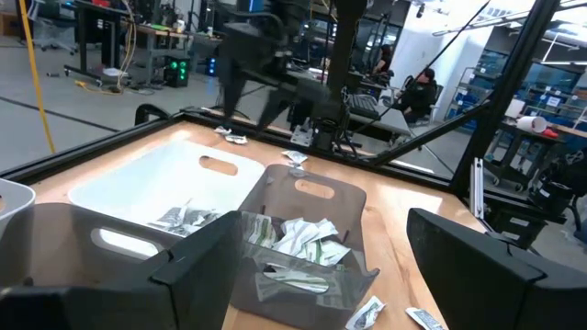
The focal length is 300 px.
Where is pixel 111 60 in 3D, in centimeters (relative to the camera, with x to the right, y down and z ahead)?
(-241.2, -138.8, 393.1)

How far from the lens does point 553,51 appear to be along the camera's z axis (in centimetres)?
400.8

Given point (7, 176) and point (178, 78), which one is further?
point (178, 78)

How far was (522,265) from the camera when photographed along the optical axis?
62 millimetres

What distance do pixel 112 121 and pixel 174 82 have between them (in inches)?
68.30

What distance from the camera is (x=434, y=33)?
13.460 ft

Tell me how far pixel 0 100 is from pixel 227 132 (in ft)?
10.361

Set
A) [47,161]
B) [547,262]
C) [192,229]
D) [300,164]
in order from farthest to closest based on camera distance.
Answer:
[300,164] > [47,161] > [192,229] > [547,262]

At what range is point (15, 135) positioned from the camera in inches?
85.99

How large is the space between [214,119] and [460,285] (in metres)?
0.795

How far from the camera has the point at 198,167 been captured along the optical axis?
0.420 meters

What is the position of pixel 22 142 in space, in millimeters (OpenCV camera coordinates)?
(-1947, -165, 2127)

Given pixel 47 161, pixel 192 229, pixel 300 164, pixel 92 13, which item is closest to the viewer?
pixel 192 229

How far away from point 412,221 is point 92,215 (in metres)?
0.239

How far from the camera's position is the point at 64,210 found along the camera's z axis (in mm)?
235

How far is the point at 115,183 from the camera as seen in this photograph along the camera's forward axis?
318 millimetres

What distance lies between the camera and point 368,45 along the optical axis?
3.846m

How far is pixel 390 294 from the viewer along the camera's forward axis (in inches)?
13.92

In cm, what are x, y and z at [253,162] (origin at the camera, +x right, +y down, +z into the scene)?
(-5.5, -0.4, 40.7)

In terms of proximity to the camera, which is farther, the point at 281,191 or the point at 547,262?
the point at 281,191

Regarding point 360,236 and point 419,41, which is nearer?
point 360,236

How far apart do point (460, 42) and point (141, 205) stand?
15.570 ft

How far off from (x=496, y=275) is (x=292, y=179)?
369 mm
